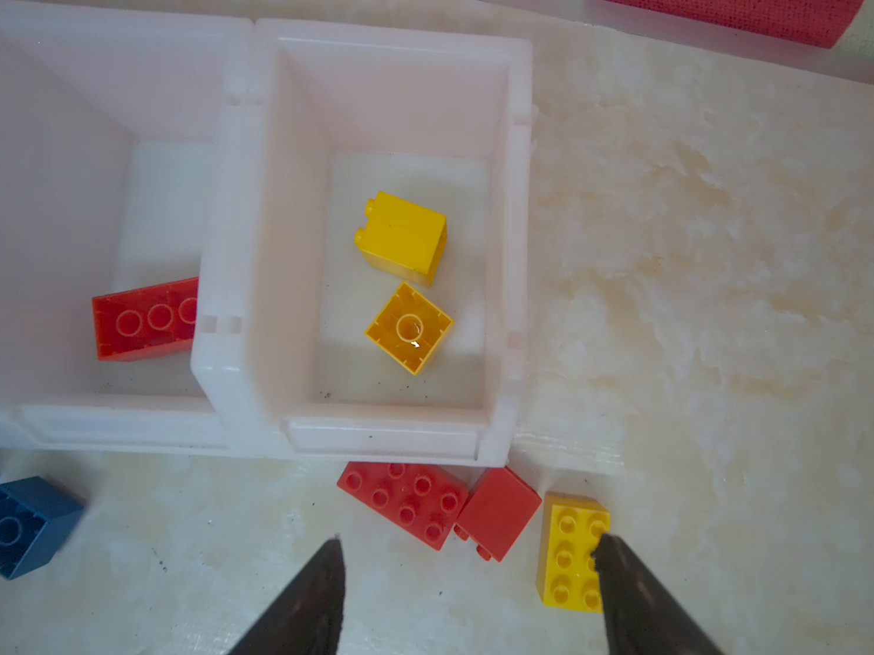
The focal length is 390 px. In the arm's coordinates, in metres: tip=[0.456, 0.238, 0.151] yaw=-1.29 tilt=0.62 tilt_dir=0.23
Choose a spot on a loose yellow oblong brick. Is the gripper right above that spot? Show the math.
Loose yellow oblong brick: pixel (569, 547)
Spot straight below the gripper: (459, 475)
Offset right in the picture ≈ 0.058 m
Offset up in the picture ≈ -0.032 m
Picture right, in the arm's axes = (cos(yaw), sin(yaw)) = (cos(-1.29), sin(-1.29)) = (0.277, -0.961)
Picture up, in the arm's axes = (-sin(yaw), cos(yaw)) = (0.961, 0.277)
Move = offset right × picture right + offset up × picture up = 0.058 × (0.277, -0.961) + (-0.032) × (0.961, 0.277) = (-0.015, -0.065) m
New position = tip + move = (0.456, 0.238) + (-0.015, -0.065) = (0.441, 0.173) m
Length of the move = √((-0.015)² + (-0.065)²) = 0.067 m
Lined up (within 0.02 m)? 0.067 ≥ 0.02, so no
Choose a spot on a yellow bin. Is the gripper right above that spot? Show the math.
Yellow bin: pixel (389, 434)
Spot straight below the gripper: (459, 475)
Offset right in the picture ≈ -0.035 m
Offset up in the picture ≈ 0.023 m
Picture right, in the arm's axes = (cos(yaw), sin(yaw)) = (cos(-1.29), sin(-1.29)) = (0.277, -0.961)
Picture up, in the arm's axes = (-sin(yaw), cos(yaw)) = (0.961, 0.277)
Move = offset right × picture right + offset up × picture up = -0.035 × (0.277, -0.961) + 0.023 × (0.961, 0.277) = (0.012, 0.040) m
New position = tip + move = (0.456, 0.238) + (0.012, 0.040) = (0.468, 0.278) m
Length of the move = √(0.012² + 0.040²) = 0.042 m
Lined up (within 0.02 m)? 0.042 ≥ 0.02, so no
